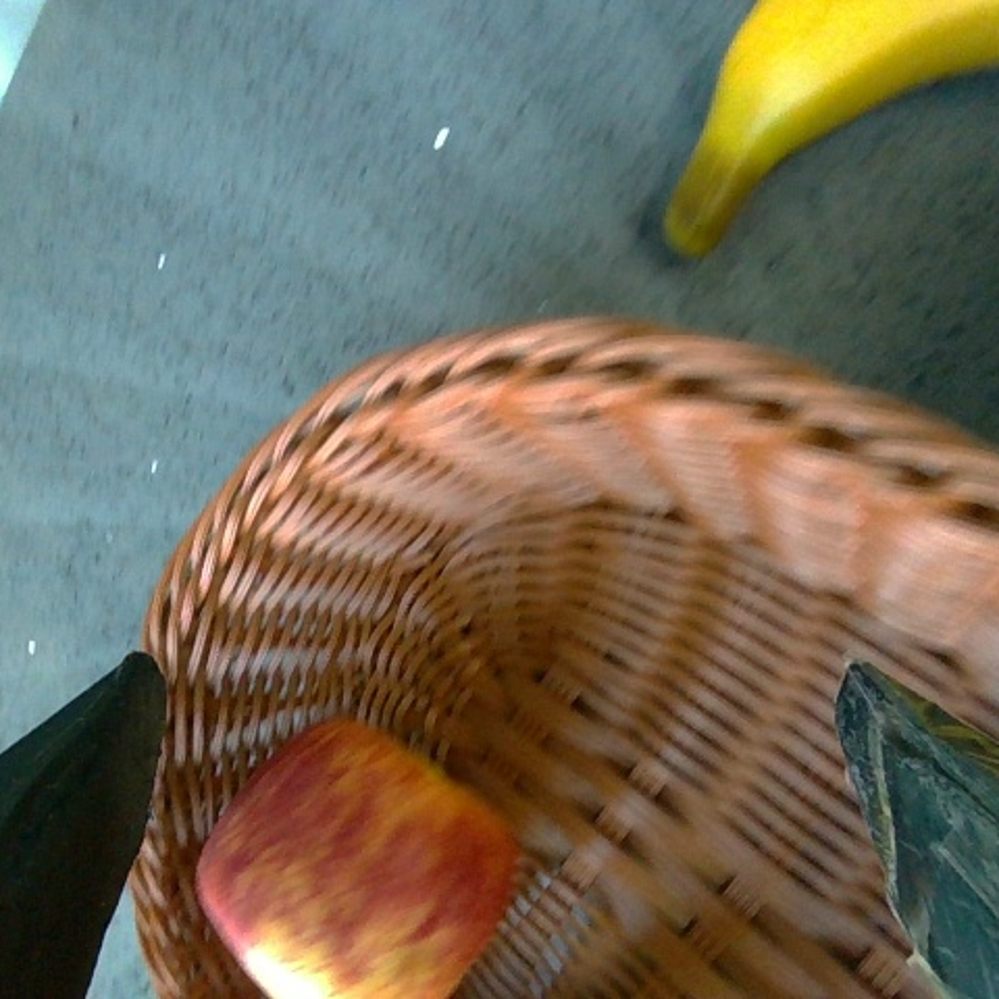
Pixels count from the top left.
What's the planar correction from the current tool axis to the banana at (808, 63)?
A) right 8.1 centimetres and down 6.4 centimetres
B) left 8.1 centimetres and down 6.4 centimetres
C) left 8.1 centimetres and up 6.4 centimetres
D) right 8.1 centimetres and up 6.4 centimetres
D
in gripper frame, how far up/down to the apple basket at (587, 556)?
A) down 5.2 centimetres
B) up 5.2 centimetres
A
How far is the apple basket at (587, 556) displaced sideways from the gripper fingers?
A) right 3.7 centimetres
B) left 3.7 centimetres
A
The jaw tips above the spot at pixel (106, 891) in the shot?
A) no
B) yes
B
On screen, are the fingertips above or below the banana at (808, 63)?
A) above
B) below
B
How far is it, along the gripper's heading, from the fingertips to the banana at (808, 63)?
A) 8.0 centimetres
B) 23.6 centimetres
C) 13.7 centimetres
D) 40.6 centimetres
C
